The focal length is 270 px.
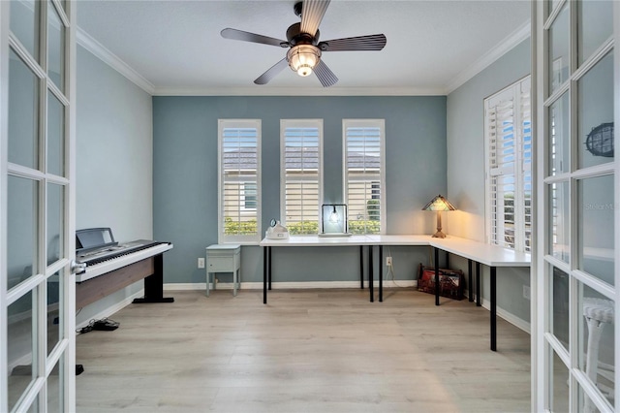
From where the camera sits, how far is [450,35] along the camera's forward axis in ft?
8.24

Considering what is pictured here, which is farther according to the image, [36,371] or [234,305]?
[234,305]

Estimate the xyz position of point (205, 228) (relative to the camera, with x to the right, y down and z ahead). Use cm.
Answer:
(-140, 29, 369)

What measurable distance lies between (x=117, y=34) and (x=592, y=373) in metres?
3.68

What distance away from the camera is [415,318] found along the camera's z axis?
2723 millimetres

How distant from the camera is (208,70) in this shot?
10.3ft

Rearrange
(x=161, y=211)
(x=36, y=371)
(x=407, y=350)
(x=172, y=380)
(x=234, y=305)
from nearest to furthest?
1. (x=36, y=371)
2. (x=172, y=380)
3. (x=407, y=350)
4. (x=234, y=305)
5. (x=161, y=211)

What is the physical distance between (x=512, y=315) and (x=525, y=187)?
1.22 metres

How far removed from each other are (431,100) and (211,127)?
9.81 feet

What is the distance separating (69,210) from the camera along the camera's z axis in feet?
3.61

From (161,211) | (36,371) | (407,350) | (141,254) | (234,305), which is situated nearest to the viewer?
(36,371)

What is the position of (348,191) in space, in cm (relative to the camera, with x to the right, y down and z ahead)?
(52, -20, 373)

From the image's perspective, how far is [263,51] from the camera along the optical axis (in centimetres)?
274

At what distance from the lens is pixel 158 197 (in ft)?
12.0

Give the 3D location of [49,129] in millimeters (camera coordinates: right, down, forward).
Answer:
(-930, -275, 982)

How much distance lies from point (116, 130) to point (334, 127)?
8.34 ft

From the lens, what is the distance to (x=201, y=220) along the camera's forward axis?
3689 millimetres

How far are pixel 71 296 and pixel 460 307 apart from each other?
3287 mm

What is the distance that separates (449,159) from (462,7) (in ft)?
6.32

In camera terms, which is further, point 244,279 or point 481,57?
point 244,279

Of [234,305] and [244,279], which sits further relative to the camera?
[244,279]

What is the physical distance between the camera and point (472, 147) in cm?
320

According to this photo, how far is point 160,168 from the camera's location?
3.65 meters
